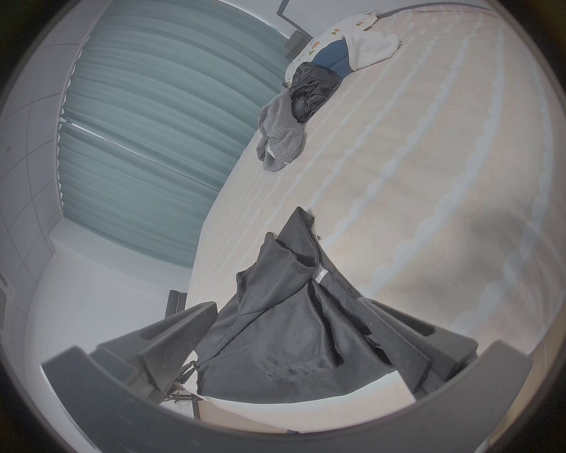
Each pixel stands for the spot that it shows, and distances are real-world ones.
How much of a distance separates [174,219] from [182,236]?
1.021ft

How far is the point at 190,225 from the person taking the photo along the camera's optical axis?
73.10 inches

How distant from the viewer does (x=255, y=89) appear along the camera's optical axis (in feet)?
3.504

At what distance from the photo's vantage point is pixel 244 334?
24.4 cm

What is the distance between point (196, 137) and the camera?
1207 millimetres

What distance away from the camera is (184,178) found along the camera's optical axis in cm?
143.3

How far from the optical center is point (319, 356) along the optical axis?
0.401 feet

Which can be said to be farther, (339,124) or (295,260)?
(339,124)

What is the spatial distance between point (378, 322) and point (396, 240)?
0.090 m

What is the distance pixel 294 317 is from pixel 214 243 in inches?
25.05

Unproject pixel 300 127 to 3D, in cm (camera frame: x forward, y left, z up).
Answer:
(37.1, -4.8, 26.7)

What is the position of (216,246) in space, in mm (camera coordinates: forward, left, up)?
(650, 294, -92)

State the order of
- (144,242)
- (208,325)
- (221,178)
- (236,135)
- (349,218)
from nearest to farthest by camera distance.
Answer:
(208,325) < (349,218) < (236,135) < (221,178) < (144,242)

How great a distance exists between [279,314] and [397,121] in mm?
317

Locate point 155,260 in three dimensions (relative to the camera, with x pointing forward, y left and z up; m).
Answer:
(2.046, 2.096, -0.561)

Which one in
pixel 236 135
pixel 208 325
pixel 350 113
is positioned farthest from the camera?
pixel 236 135

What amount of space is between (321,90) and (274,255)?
438mm

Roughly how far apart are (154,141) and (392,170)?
5.931 ft

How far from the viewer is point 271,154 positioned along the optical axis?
16.14 inches

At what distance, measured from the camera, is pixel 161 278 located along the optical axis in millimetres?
1949

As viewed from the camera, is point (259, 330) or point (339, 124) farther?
point (339, 124)

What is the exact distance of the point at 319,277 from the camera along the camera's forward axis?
7.02 inches
